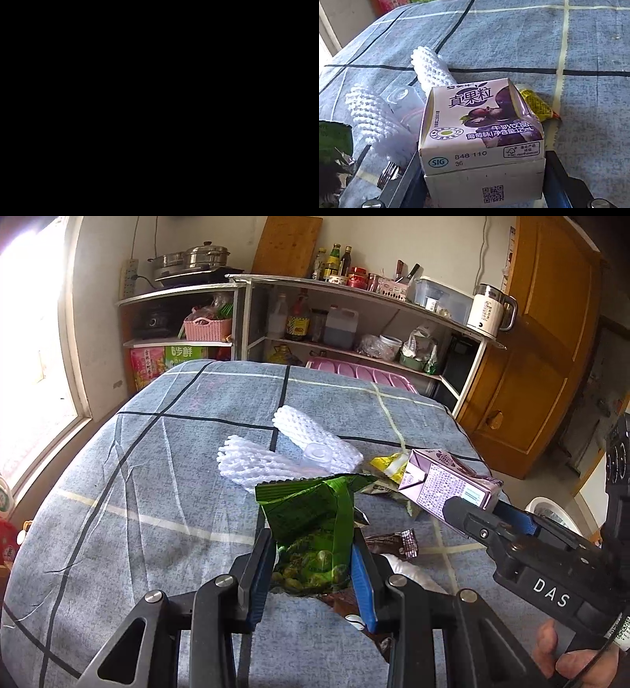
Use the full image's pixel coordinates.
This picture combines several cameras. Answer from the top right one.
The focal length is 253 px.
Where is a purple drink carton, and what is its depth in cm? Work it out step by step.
Pixel: (481, 143)
Opposite edges: (418, 153), (543, 137)
Span in pixels = sqrt((543 - 418)**2 + (153 - 137)**2) = 126 px
Real span ~ 5.0 cm
Depth = focal length * real span / span in pixels = 253 * 5.0 / 126 = 10.0 cm
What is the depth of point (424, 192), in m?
0.102
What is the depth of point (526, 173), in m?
0.101
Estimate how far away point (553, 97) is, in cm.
22.5
